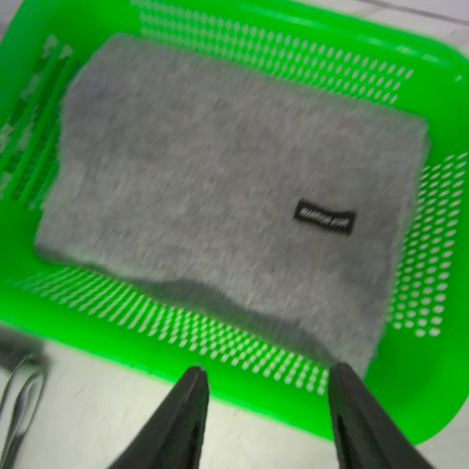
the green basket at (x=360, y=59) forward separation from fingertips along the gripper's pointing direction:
18.7 centimetres
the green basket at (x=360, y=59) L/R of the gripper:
Right
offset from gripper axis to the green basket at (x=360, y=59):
7.5 centimetres to the right; 10.9 centimetres up
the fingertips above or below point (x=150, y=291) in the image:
Below
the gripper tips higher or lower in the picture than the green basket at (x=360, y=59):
Lower
